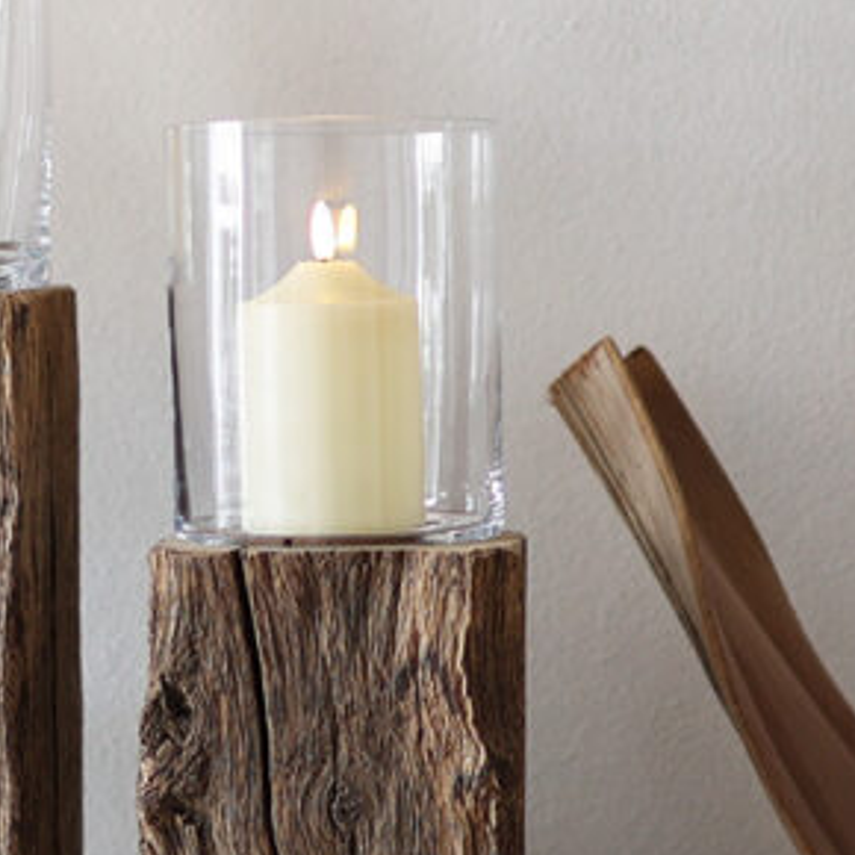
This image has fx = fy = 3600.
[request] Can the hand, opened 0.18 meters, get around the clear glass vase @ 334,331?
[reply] Yep.
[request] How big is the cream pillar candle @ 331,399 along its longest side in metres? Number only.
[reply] 0.12
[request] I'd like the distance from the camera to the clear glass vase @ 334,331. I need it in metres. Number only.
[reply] 1.28
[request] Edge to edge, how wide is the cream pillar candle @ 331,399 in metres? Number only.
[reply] 0.06
